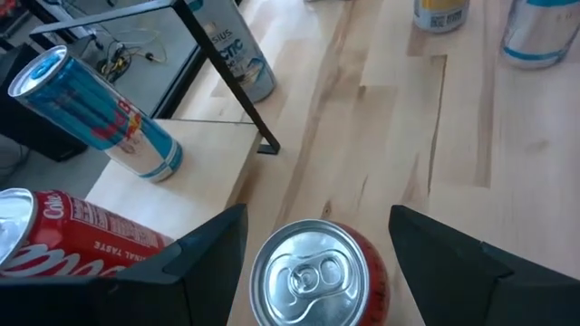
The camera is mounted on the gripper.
Putting the blue-topped can at (57, 86) into the spot the Coca-Cola can at (319, 281) currently occupies means moving it which way in the image, left or right? Right.
If this photo were turned upside down, which would then appear higher in it: the blue-topped can at (57, 86) or the Coca-Cola can at (319, 281)? The Coca-Cola can.
Which way would a fan aimed from the blue-topped can at (57, 86) at the Coca-Cola can at (319, 281) push the air, right or left as seen by the camera? Right.
Would it be a mistake to say the Coca-Cola can at (319, 281) is farther from the camera than the blue-topped can at (57, 86)? Yes.
